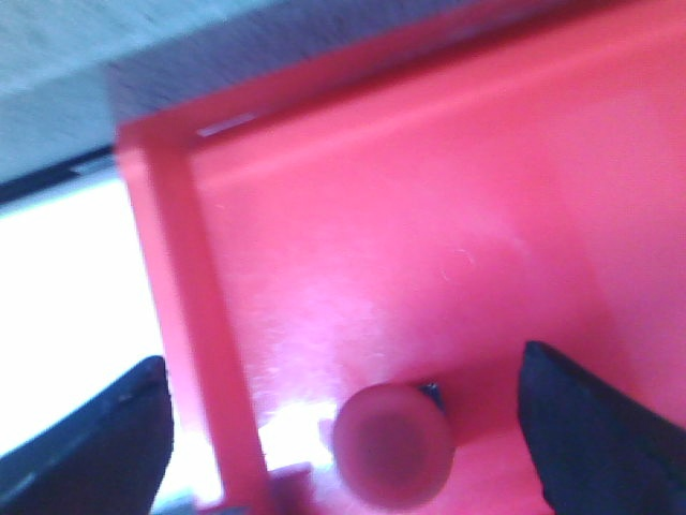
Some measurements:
[INFO] the red tray near <465, 204> alignment move from the tool axis: 2.2 inches to the right, 0.2 inches up
[INFO] the red tray near <465, 204> forward separation from fingertips along the tool axis: 5.3 inches
